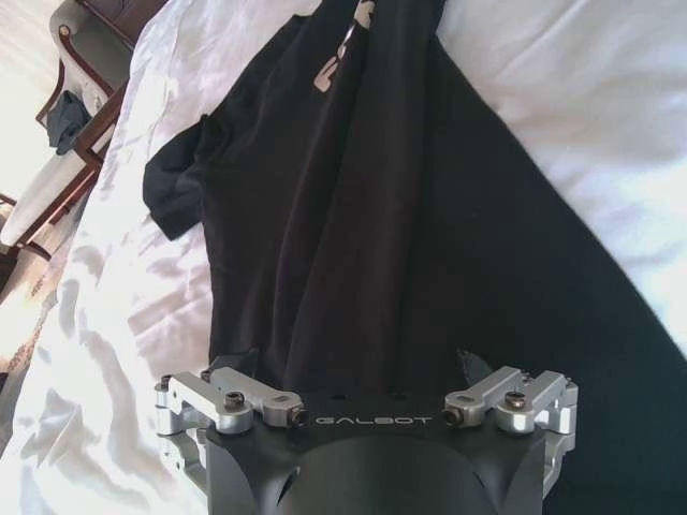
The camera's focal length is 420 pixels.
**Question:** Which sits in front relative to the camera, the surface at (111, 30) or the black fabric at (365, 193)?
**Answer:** The black fabric at (365, 193)

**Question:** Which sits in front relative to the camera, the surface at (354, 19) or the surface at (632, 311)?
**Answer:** The surface at (632, 311)

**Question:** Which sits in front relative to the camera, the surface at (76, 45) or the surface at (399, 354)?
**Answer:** The surface at (399, 354)

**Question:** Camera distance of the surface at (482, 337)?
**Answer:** Roughly 21.0 cm

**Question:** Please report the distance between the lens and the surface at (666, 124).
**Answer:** Roughly 20.0 cm

